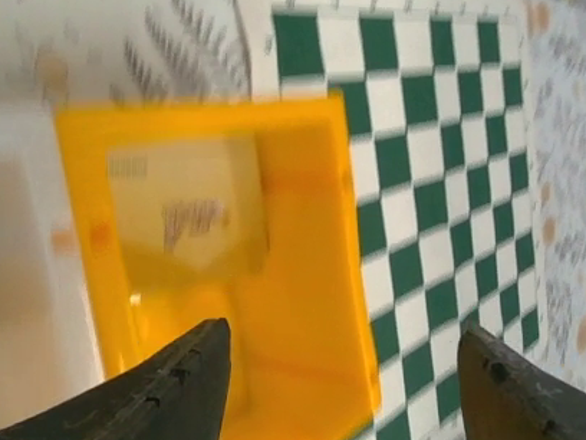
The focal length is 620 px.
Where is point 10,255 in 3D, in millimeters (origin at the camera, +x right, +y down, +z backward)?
(-79, 10, -181)

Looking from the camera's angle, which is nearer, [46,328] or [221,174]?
[46,328]

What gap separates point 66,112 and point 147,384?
9.7 cm

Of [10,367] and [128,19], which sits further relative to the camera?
[128,19]

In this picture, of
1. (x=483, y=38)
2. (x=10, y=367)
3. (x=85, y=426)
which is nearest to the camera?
(x=85, y=426)

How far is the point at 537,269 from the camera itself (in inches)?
22.39

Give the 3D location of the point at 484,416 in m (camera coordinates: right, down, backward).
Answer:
(0.036, 0.037, -0.112)

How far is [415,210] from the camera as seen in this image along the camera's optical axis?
42.2 cm

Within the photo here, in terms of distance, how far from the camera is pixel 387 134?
39.8cm

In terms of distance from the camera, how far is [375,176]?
0.389 meters

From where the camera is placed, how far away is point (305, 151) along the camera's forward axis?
0.255 metres

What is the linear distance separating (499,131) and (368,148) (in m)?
0.176

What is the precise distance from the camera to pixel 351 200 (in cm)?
25.4

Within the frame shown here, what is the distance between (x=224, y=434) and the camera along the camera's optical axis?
0.964 ft

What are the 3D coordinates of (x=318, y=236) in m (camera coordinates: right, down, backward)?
(0.011, 0.007, -0.262)

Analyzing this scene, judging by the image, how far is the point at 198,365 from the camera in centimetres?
11.7

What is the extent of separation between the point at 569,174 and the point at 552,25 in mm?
151

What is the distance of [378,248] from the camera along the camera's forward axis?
393mm

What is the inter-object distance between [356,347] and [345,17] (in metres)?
0.202

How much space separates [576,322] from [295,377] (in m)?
0.479

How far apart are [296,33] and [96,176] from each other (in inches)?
7.63

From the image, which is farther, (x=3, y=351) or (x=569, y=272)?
(x=569, y=272)

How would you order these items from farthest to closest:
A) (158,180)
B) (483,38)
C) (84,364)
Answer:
1. (483,38)
2. (158,180)
3. (84,364)
